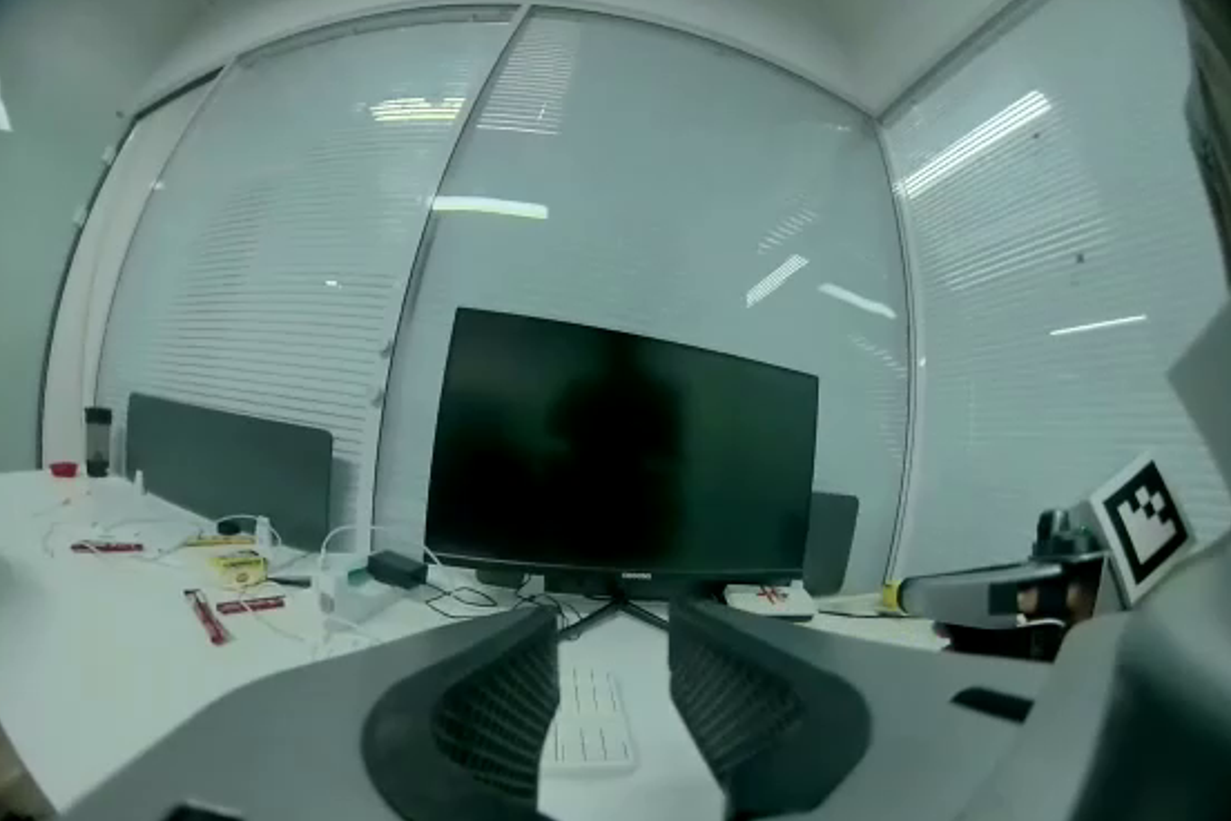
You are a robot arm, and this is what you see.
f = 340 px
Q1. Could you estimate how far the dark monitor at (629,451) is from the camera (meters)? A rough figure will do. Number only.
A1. 0.48

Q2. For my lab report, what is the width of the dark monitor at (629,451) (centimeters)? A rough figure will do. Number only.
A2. 35

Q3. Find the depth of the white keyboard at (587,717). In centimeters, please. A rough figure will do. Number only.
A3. 28

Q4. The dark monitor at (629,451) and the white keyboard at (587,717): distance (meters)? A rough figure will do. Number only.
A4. 0.33

